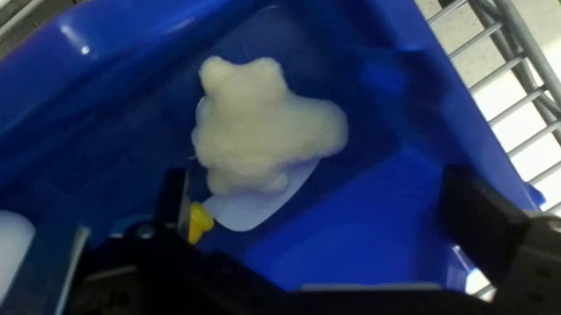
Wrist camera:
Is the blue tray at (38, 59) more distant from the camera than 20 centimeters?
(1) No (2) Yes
(1)
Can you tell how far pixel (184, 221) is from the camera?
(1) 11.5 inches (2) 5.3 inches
(2)
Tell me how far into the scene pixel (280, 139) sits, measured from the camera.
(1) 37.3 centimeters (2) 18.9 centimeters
(2)
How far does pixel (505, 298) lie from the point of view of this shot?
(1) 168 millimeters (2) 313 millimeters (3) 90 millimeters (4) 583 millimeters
(3)
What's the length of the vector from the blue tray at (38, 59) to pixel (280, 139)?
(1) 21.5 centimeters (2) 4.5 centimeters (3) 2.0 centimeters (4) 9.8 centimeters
(4)
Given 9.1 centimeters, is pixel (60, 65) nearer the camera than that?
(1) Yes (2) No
(2)
